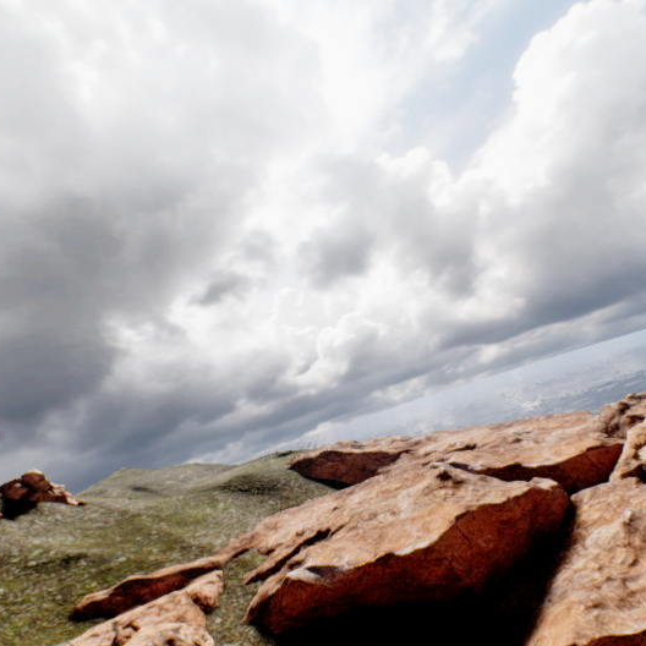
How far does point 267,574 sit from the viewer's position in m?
50.1

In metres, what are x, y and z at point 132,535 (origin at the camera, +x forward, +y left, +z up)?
(65.02, 32.34, -36.36)

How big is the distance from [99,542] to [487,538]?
59281mm

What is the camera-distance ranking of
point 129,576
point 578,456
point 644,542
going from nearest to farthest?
point 644,542 → point 129,576 → point 578,456

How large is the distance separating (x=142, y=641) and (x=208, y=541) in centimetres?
2873

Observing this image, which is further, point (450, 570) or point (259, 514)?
point (259, 514)

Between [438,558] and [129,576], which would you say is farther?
[129,576]

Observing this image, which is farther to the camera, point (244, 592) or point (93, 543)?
point (93, 543)

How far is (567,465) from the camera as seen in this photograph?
198 feet

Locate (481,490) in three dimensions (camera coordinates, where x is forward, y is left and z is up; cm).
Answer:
(5675, -2310, -2465)

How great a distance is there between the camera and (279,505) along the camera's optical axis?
73687 millimetres

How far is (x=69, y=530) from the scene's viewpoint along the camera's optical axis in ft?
218

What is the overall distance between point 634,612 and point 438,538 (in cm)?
1638

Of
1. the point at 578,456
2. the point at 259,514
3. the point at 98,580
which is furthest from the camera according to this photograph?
the point at 259,514

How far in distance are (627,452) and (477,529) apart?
30.2m

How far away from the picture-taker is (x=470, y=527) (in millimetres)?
42988

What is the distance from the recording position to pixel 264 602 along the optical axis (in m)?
42.9

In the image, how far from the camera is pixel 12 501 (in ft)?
233

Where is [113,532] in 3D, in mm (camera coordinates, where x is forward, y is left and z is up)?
(65788, 36104, -36383)

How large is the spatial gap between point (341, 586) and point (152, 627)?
19.0m

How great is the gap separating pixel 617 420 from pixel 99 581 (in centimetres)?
8997

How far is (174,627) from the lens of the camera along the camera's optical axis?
119ft

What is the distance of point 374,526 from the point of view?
1988 inches
